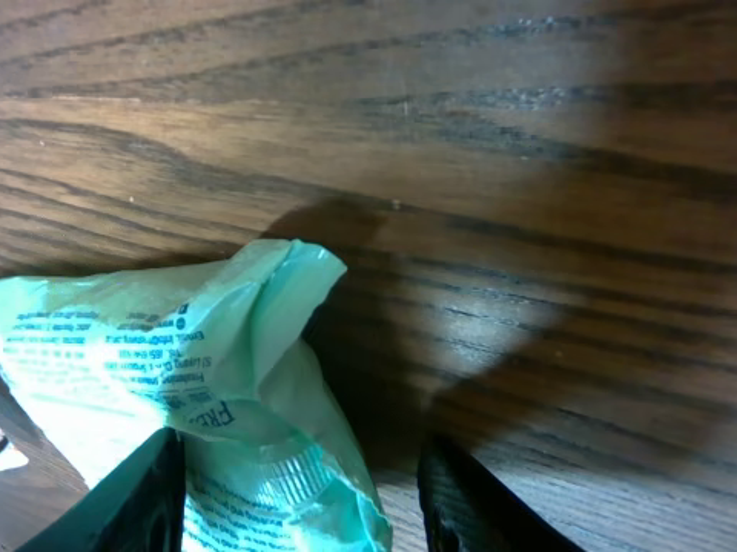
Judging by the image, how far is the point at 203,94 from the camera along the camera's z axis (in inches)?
3.16

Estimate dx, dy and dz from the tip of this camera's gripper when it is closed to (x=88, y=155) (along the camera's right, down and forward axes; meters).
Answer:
(-0.048, -0.060, 0.003)

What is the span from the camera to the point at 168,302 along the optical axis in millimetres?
91

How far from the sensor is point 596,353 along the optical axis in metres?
0.076

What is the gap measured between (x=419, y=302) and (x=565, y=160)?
0.103 ft

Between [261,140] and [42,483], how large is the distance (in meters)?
0.220

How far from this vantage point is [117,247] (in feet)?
0.355

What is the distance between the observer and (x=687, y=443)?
78mm

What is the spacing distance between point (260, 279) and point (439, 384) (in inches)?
1.45

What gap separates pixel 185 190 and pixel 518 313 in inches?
2.49

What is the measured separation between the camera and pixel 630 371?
0.076 m

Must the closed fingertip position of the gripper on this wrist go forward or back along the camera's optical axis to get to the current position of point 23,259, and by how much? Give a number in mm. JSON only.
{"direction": "forward", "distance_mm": 33}

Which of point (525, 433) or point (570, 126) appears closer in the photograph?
point (570, 126)

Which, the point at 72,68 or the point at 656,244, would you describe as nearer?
the point at 656,244

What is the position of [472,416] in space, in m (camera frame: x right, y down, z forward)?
(0.018, 0.025, 0.091)

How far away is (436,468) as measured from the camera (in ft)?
0.282

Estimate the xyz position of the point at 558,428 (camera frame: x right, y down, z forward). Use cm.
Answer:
(3.1, 2.5, 8.5)

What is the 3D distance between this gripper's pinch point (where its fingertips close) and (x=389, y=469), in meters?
0.021

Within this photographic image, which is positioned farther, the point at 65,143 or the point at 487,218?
the point at 65,143

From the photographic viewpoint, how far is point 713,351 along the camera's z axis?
70mm

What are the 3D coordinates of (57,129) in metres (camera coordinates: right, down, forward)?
(-0.065, -0.031, 0.098)

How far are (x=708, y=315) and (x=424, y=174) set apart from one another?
41 mm

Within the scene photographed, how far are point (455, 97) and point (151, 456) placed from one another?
7.0cm

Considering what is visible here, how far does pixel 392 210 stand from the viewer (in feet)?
0.254

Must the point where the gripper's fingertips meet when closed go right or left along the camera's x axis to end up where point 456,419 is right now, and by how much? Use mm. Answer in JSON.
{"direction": "right", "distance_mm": 26}
